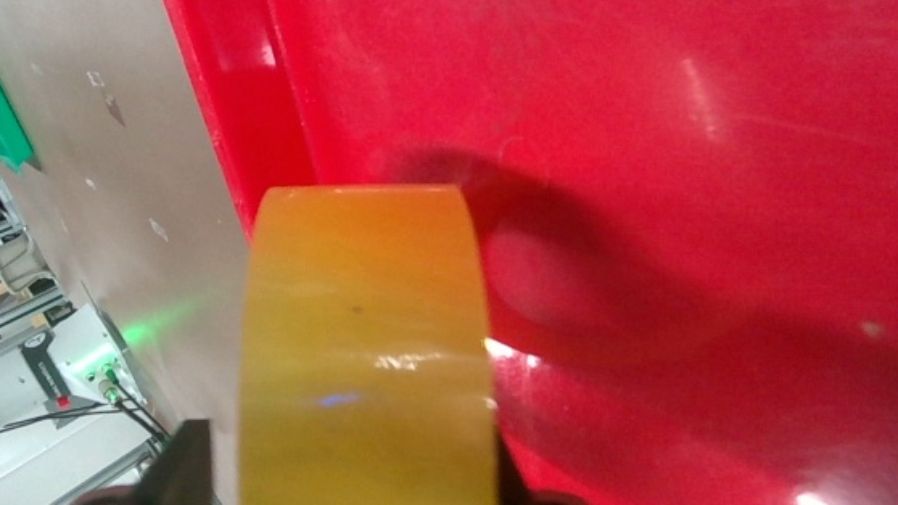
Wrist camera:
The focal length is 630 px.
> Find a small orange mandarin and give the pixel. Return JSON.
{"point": null}
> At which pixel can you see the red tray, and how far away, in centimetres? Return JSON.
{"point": [673, 76], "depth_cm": 12}
